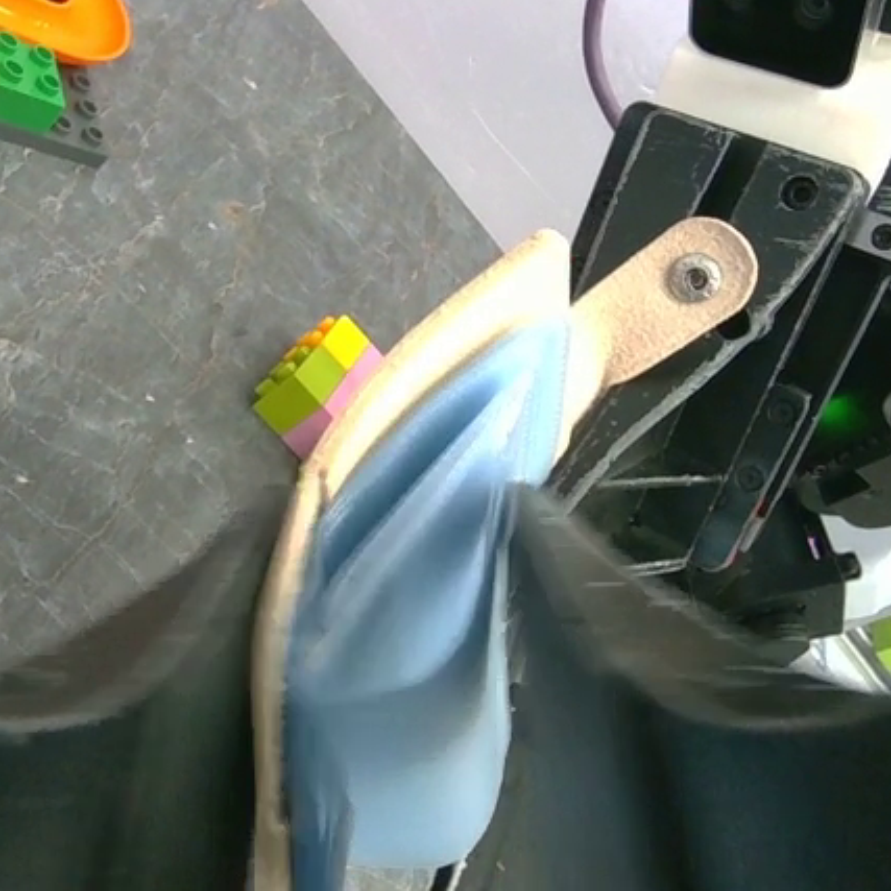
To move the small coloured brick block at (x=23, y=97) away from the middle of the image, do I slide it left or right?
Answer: left
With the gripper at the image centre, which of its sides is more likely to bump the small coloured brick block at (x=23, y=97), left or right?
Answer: left
